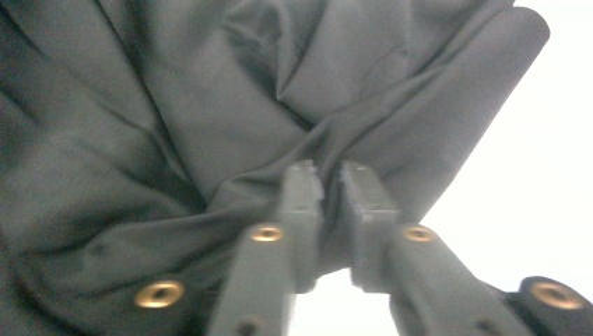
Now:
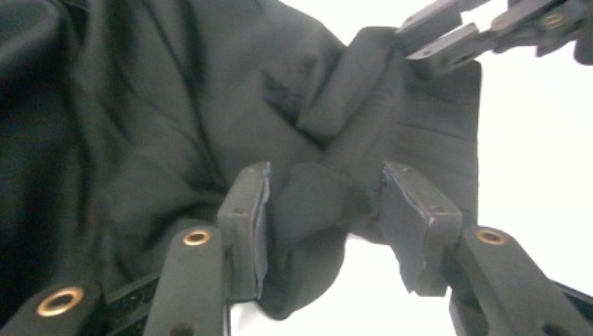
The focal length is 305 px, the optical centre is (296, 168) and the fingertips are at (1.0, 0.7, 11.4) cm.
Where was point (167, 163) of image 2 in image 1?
[95, 151]
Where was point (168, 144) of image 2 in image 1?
[96, 127]
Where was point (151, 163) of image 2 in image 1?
[71, 151]
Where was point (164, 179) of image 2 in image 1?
[90, 173]
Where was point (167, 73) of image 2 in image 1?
[87, 28]
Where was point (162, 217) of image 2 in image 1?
[88, 223]
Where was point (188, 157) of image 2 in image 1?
[127, 145]
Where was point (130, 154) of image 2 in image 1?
[37, 139]
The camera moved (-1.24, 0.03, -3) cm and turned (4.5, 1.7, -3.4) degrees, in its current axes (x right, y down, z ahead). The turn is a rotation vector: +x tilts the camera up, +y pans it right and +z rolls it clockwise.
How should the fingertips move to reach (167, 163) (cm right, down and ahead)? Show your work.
In image 1: (95, 151)
Lens distortion: small
Without the rotation = (95, 151) rotated by (-4.5, -1.7, 3.4) degrees = (83, 162)
Shift in x = 83 - 167 = -84 px
Pixels from centre = 83 - 296 = -213 px
Depth = (focal length × move right - pixels from centre × move ahead) / shift = (305 × (-1.24) - (-213) × (-3)) / (-84) = (-378.2 - 639) / (-84) = -1017.2 / (-84) = 12.1 cm
Right of the camera = (x - centre x) × depth / focal length = (167 - 296) × 12.1 / 305 = -5.1 cm
Down from the camera = (y - centre y) × depth / focal length = (163 - 168) × 12.1 / 305 = -0.2 cm
From the fingertips = (right, down, depth) - fingertips = (-5.1, -0.2, 12.1) - (1.0, 0.7, 11.4) = (-6.1, -0.9, 0.7) cm
Between the fingers? no
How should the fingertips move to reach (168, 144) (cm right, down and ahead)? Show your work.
In image 1: (96, 127)
Lens distortion: small
Without the rotation = (96, 127) rotated by (-4.5, -1.7, 3.4) degrees = (87, 138)
Shift in x = 87 - 168 = -81 px
Pixels from centre = 87 - 296 = -209 px
Depth = (focal length × move right - pixels from centre × move ahead) / shift = (305 × (-1.24) - (-209) × (-3)) / (-81) = (-378.2 - 627) / (-81) = -1005.2 / (-81) = 12.4 cm
Right of the camera = (x - centre x) × depth / focal length = (168 - 296) × 12.4 / 305 = -5.2 cm
Down from the camera = (y - centre y) × depth / focal length = (144 - 168) × 12.4 / 305 = -1.0 cm
From the fingertips = (right, down, depth) - fingertips = (-5.2, -1.0, 12.4) - (1.0, 0.7, 11.4) = (-6.2, -1.7, 1.0) cm
Between the fingers? no
